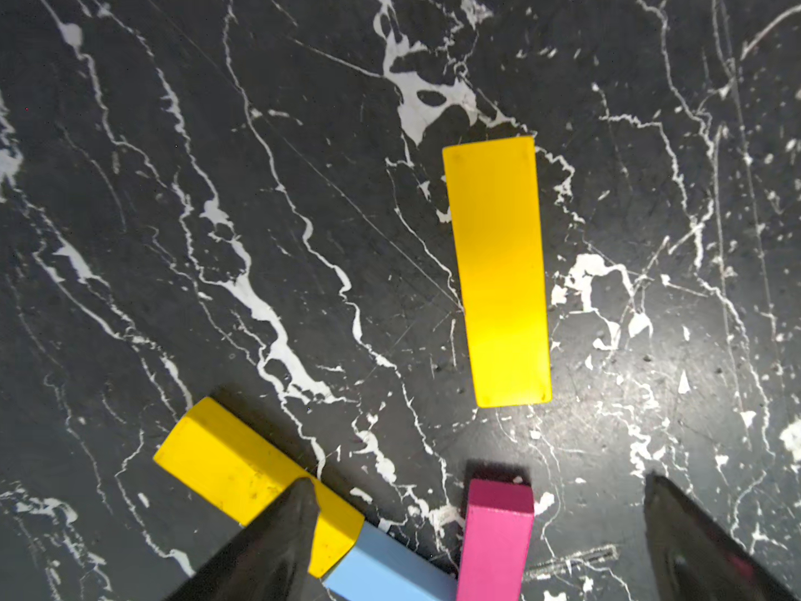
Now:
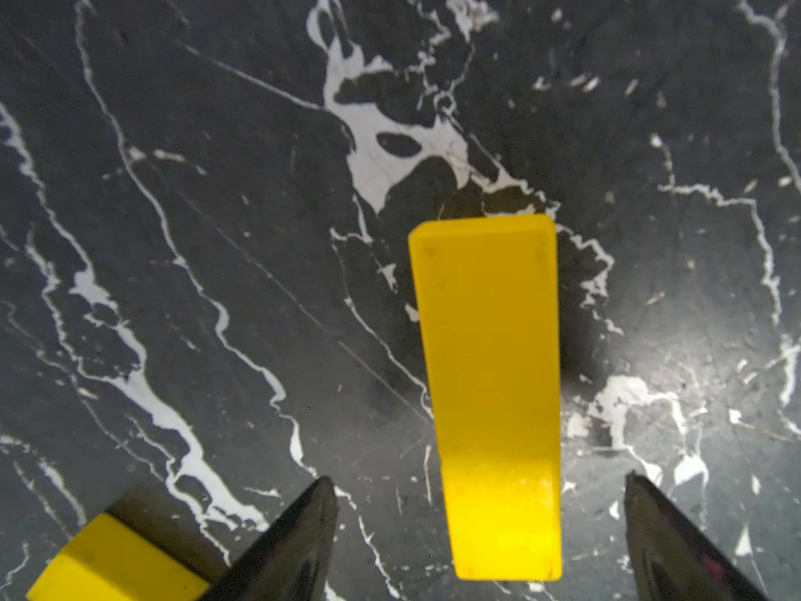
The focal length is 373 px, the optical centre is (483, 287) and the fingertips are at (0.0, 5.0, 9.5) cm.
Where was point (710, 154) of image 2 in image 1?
[630, 94]
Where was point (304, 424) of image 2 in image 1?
[363, 309]
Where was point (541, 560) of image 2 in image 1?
[537, 386]
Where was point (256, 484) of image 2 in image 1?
[325, 362]
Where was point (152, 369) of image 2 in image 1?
[254, 272]
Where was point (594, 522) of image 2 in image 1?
[574, 374]
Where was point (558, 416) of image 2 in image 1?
[544, 285]
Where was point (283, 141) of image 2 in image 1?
[356, 99]
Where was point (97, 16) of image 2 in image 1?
[238, 23]
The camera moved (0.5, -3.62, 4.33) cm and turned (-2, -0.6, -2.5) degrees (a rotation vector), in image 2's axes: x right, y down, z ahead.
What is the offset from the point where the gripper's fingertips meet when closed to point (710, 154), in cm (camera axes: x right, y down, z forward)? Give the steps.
Same point in image 1: (630, 94)
Lens distortion: small, but non-square pixels can throw off triangulation
Estimated depth ~ 7.9 cm
Right of the camera ~ 4.8 cm
Down from the camera ~ -2.6 cm
Offset = (right, down, depth) - fingertips = (4.8, -2.6, 7.9) - (0.0, 5.0, 9.5) = (4.8, -7.6, -1.6) cm
Between the fingers? no
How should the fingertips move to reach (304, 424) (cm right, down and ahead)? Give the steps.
Same point in image 1: (363, 309)
Lens distortion: small
Corrected for the turn = (363, 309) rotated by (2, 0.6, 2.5) degrees = (367, 291)
Disparity in y = 291 - 424 = -133 px
Pixels from centre = 291 - 287 = 4 px
Depth = (focal length * move down - pixels from centre * move ahead) / disparity = (373 * (-3.62) - 4 * 4.33) / (-133) = (-1350.26 - 17.32) / (-133) = -1367.58 / (-133) = 10.3 cm
Right of the camera ~ -4.9 cm
Down from the camera ~ 3.6 cm
Offset = (right, down, depth) - fingertips = (-4.9, 3.6, 10.3) - (0.0, 5.0, 9.5) = (-4.9, -1.4, 0.8) cm
Between the fingers? maybe
